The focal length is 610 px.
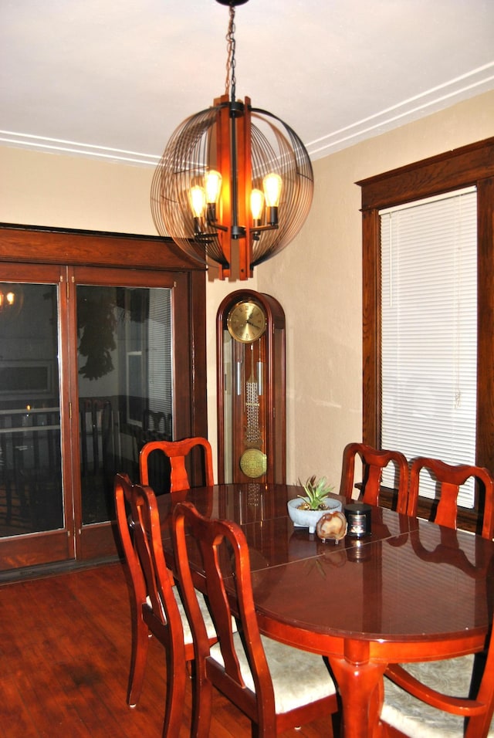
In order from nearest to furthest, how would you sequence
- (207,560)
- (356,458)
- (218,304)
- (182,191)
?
(207,560) < (182,191) < (356,458) < (218,304)

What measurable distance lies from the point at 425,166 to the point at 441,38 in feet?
2.69

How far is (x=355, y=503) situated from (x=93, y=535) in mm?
2364

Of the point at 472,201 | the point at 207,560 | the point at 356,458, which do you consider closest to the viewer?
the point at 207,560

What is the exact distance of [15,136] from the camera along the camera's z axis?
366 centimetres

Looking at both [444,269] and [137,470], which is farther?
[137,470]

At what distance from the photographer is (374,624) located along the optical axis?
5.20 ft

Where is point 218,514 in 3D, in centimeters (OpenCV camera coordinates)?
(-12, 63, 264)

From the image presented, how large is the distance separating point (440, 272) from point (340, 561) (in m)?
1.82

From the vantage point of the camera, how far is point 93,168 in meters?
4.07

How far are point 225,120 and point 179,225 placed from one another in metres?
2.00

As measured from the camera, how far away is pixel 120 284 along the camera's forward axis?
13.9 ft

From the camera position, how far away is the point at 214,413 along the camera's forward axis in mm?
4605

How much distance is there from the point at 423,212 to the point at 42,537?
3.11 m

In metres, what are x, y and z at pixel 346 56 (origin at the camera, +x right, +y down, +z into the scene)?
(0.44, -1.38, 2.69)

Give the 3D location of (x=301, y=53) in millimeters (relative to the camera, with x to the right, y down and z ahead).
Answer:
(238, -1376, 2650)

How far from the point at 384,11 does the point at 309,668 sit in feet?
7.75

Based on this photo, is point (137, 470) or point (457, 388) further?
point (137, 470)

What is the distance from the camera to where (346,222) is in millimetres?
3832

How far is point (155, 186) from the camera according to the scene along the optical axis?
166 inches

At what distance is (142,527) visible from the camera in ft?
7.11

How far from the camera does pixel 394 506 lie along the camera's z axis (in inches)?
140
